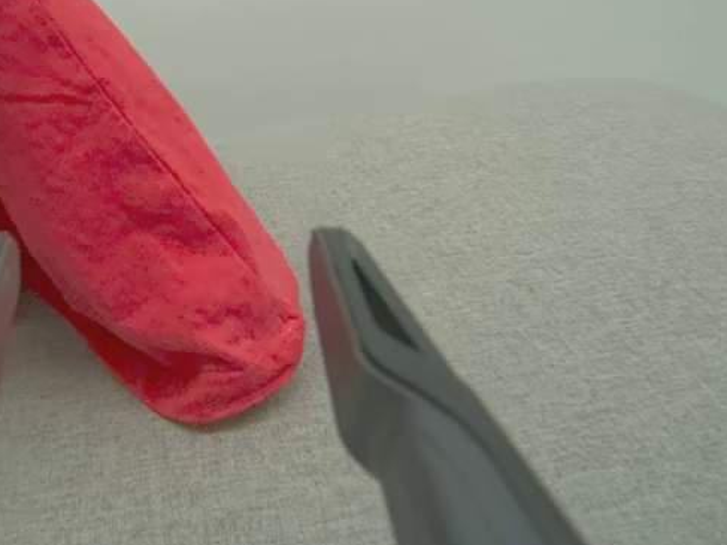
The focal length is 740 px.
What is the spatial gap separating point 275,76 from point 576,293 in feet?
1.624

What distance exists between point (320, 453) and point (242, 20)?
54.8 cm

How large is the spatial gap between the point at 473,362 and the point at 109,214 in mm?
140

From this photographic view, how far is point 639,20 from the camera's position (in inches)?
32.94

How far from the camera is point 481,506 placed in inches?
2.97

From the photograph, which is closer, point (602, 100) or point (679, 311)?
point (679, 311)

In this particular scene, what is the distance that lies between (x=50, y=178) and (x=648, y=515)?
7.75 inches

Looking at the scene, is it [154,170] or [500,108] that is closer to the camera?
[154,170]

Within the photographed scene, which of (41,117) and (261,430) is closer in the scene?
(41,117)

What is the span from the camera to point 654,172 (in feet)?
1.325

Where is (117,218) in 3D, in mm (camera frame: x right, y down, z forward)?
(-75, -16, 221)

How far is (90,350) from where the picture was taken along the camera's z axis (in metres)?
0.278

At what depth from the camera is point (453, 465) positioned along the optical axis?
3.11 inches

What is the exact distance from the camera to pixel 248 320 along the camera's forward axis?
24.8 centimetres

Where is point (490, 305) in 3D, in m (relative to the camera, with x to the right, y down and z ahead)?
(0.046, 0.012, 0.314)

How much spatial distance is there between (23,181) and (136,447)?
9.8cm

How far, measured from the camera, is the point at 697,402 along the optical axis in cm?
28.1

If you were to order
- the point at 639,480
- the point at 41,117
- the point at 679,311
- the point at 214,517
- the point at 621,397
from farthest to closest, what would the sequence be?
the point at 679,311 > the point at 621,397 > the point at 639,480 > the point at 214,517 > the point at 41,117

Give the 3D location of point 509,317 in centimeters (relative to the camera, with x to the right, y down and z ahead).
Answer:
(5.2, 1.6, 30.9)

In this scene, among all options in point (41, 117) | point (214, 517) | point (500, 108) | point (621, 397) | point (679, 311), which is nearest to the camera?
point (41, 117)

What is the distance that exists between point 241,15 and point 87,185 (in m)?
0.532

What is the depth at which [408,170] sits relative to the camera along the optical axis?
40.4cm

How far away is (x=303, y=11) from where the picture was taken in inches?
28.10
